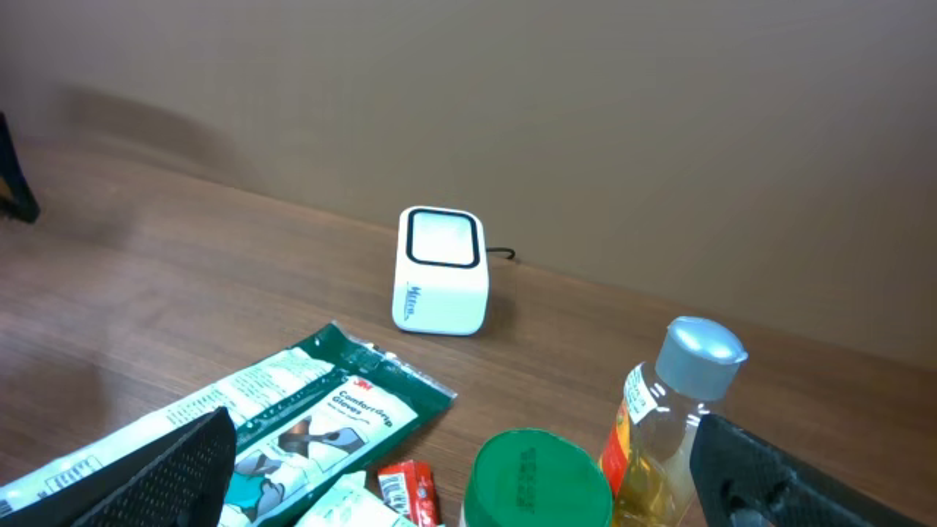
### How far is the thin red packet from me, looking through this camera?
About 28.8 cm from the camera.

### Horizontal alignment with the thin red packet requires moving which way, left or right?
Left!

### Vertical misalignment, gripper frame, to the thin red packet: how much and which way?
I'd say 17.3 cm down.

